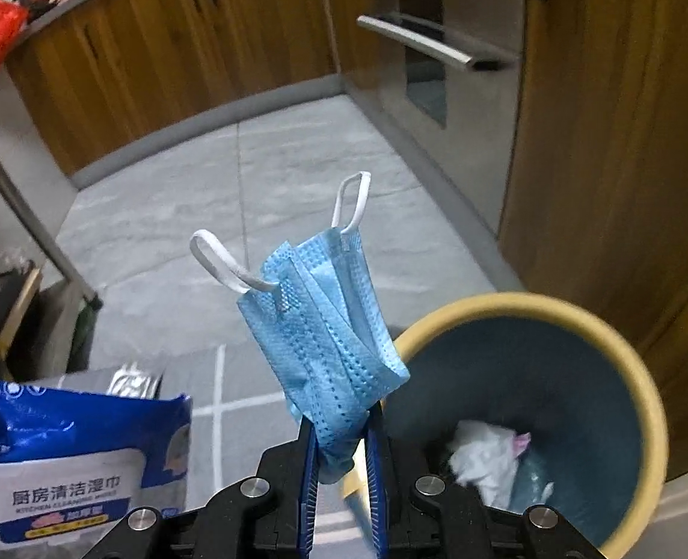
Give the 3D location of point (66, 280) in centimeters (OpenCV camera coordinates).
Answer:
(-65.8, -2.0, 70.1)

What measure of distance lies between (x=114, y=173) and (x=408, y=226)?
1.288 metres

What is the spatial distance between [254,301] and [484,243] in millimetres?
608

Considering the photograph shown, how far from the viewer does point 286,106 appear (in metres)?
1.372

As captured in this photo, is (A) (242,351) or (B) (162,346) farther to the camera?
(B) (162,346)

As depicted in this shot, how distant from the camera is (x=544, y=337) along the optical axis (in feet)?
1.035

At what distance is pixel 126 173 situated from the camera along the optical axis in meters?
1.291

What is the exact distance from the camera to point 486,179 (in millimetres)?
553

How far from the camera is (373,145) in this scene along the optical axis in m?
1.067

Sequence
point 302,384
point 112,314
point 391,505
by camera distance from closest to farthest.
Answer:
point 391,505 → point 302,384 → point 112,314

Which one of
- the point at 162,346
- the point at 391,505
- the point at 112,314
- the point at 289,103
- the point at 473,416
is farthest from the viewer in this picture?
the point at 289,103

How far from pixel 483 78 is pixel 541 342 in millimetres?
376

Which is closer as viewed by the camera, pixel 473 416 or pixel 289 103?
pixel 473 416

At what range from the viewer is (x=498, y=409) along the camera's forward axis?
1.364 feet

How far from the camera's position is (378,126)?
108.2cm

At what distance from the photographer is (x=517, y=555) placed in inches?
2.21

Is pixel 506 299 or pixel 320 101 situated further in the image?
pixel 320 101

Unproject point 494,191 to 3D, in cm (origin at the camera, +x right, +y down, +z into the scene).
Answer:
(23.5, -14.5, 54.2)

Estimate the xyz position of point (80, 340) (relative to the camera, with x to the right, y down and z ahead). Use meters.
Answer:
(-0.634, 0.127, 0.718)

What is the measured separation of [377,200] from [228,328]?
0.457m

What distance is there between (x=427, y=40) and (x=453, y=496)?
61.1 centimetres

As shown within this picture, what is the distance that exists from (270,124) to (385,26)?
767mm

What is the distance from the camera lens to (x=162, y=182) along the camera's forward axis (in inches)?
45.39
